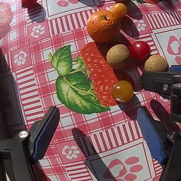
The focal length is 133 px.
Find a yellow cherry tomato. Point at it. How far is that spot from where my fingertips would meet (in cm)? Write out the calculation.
Where the fingertips would meet: at (97, 107), depth ~ 13.1 cm
Yellow cherry tomato: at (122, 91), depth ~ 12.4 cm
Forward = object depth - fingertip depth = 12.4 - 13.1 = -0.7 cm
Right of the fingertips ~ 2.3 cm
Down from the fingertips ~ -1.7 cm
Straight-line distance = sqrt(forward**2 + right**2 + down**2) = sqrt((-0.7)**2 + 2.3**2 + (-1.7)**2) = 2.9 cm
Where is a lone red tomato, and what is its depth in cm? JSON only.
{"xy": [29, 0], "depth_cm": 14.0}
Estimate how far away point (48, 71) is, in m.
0.141
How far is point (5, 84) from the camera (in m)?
0.135
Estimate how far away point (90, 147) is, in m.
0.129
